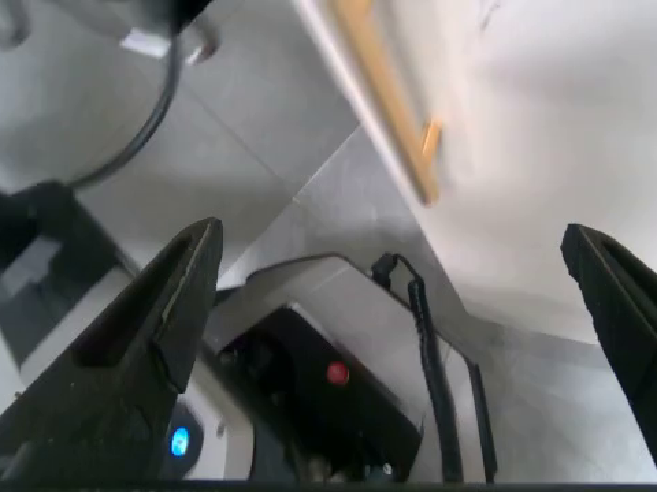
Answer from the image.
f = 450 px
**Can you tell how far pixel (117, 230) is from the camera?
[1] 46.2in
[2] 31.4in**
2

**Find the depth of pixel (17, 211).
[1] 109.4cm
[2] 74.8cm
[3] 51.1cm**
3

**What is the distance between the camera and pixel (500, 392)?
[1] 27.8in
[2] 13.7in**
1

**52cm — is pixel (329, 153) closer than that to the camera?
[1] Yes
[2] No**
2

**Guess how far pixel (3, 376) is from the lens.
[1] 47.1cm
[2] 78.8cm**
2

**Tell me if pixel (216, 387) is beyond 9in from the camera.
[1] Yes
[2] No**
1

